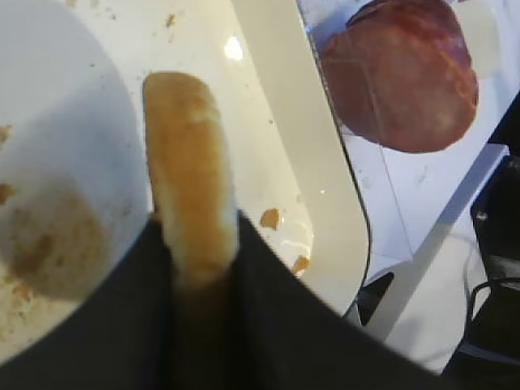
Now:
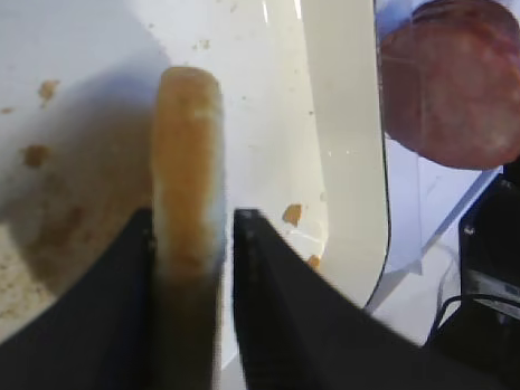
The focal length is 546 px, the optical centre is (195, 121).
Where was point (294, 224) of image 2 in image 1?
[273, 227]
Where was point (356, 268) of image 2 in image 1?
[343, 263]
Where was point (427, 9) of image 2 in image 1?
[363, 10]
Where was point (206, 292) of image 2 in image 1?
moved
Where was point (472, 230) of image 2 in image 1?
[484, 216]
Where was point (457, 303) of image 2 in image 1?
[486, 290]
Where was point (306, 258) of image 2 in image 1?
[291, 260]
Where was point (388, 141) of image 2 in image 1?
[350, 137]
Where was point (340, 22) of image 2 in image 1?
[277, 36]
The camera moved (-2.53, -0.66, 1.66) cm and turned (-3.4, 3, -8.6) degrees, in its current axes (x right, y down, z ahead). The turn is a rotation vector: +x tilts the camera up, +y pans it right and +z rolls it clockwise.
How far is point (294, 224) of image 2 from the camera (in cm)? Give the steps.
Same point in image 1: (273, 227)
Lens distortion: small
Without the rotation = (273, 227) rotated by (3.4, -3, 8.6) degrees = (229, 202)
Disparity in x = 229 - 294 = -65 px
Pixels from centre = 229 - 195 = 34 px
Depth = (focal length * move right - pixels from centre * move ahead) / disparity = (546 * (-2.53) - 34 * 1.66) / (-65) = (-1381.38 - 56.44) / (-65) = -1437.82 / (-65) = 22.1 cm
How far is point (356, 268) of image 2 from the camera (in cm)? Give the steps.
Same point in image 1: (343, 263)
Lens distortion: small
Without the rotation = (343, 263) rotated by (3.4, -3, 8.6) degrees = (291, 245)
Disparity in x = 291 - 356 = -65 px
Pixels from centre = 291 - 195 = 96 px
Depth = (focal length * move right - pixels from centre * move ahead) / disparity = (546 * (-2.53) - 96 * 1.66) / (-65) = (-1381.38 - 159.36) / (-65) = -1540.74 / (-65) = 23.7 cm
